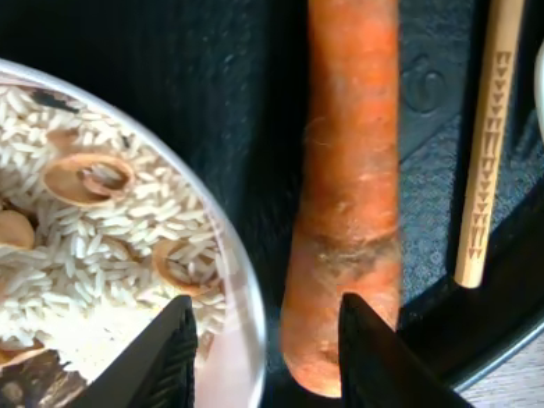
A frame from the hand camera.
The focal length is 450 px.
side offset from the fingertips to the wooden chopstick seen at x=496, y=102 ... 0.063 m to the right
side offset from the fingertips to the orange carrot seen at x=347, y=144 ... 0.019 m to the right
jaw tip to the pinkish-white bowl seen at x=242, y=323 distance ... 0.010 m
Cam view up-or-down from the gripper axis for the wooden chopstick seen at x=496, y=102 ... up
the orange carrot seen at x=347, y=144 forward offset from the jaw tips along the gripper's pointing direction ... 0.026 m
the orange carrot seen at x=347, y=144 up/down offset (gripper frame) ... 0.028 m up
